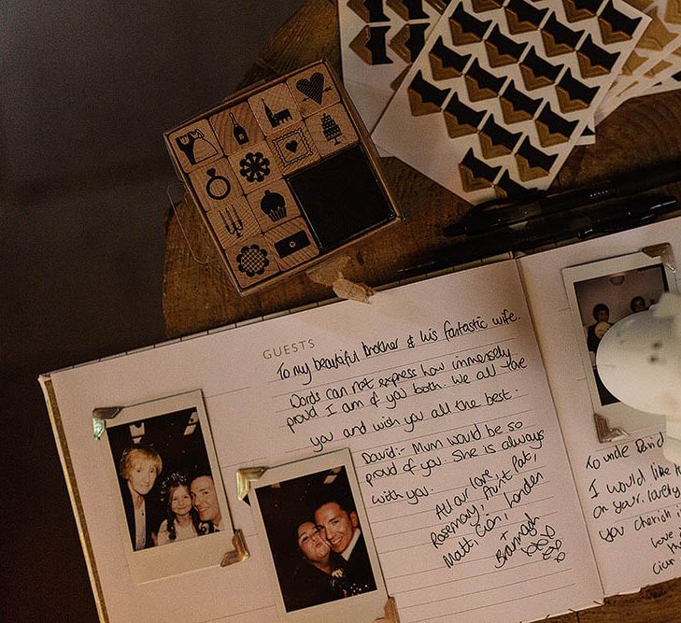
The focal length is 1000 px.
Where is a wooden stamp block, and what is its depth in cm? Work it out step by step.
Location: (252, 261)
Opposite edges: (228, 261), (276, 261)
Apparent size = 276 - 228 = 48 px
Actual size: about 2.3 cm
Distance = focal length * actual size / apparent size = 1000 * 2.3 / 48 = 47.9 cm
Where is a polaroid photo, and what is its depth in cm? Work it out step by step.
Location: (167, 488)
Opposite edges: (154, 400), (180, 572)
Apparent size = sqrt((180 - 154)^2 + (572 - 400)^2) = 174 px
Actual size: about 8.7 cm
Distance = focal length * actual size / apparent size = 1000 * 8.7 / 174 = 50.0 cm
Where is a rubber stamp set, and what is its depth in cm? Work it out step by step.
Location: (281, 175)
Opposite edges: (203, 216), (365, 132)
Apparent size = sqrt((365 - 203)^2 + (216 - 132)^2) = 182 px
Actual size: about 8.6 cm
Distance = focal length * actual size / apparent size = 1000 * 8.6 / 182 = 47.3 cm
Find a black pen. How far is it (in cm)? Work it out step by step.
Location: (548, 233)
Opposite edges: (397, 272), (677, 202)
Apparent size = sqrt((677 - 397)^2 + (272 - 202)^2) = 289 px
Actual size: about 14.4 cm
Distance = focal length * actual size / apparent size = 1000 * 14.4 / 289 = 49.8 cm
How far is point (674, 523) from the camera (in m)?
0.501
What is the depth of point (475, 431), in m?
0.500
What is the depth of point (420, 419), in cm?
50.0
